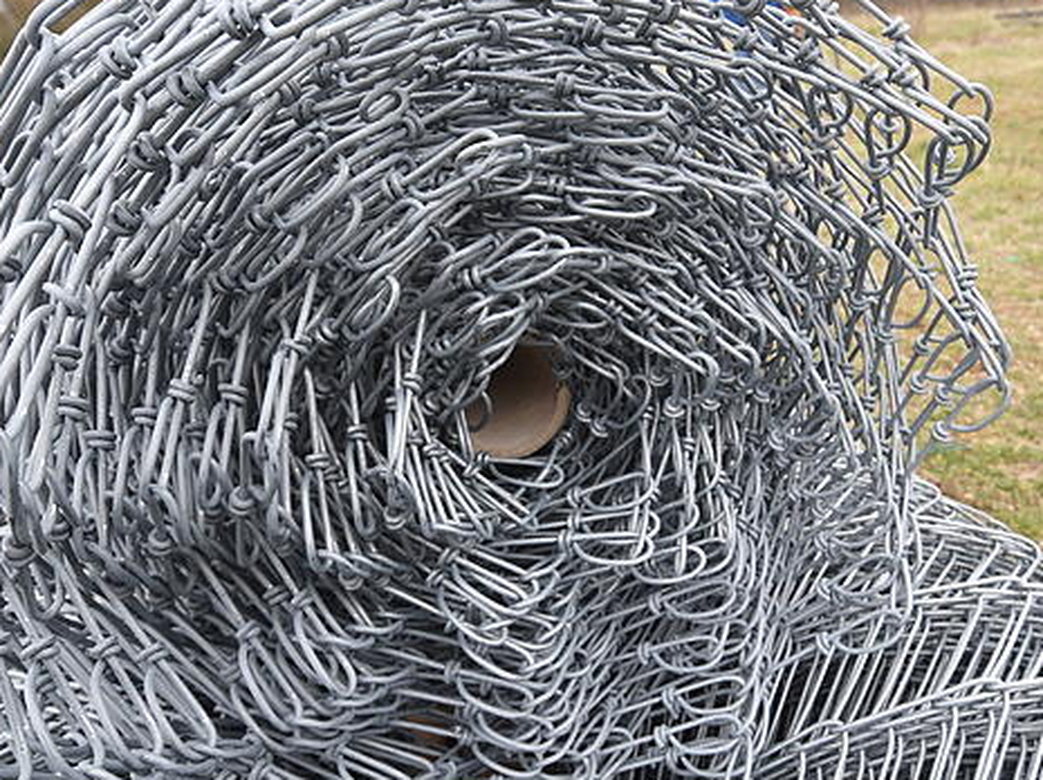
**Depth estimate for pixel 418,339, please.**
I'd say 42.6 cm.

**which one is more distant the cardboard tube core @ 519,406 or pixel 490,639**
The cardboard tube core @ 519,406, I'd say.

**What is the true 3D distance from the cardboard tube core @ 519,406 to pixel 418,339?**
Close to 10.3 cm.

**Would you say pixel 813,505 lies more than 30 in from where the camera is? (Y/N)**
N

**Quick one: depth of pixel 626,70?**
I'd say 43.5 cm.

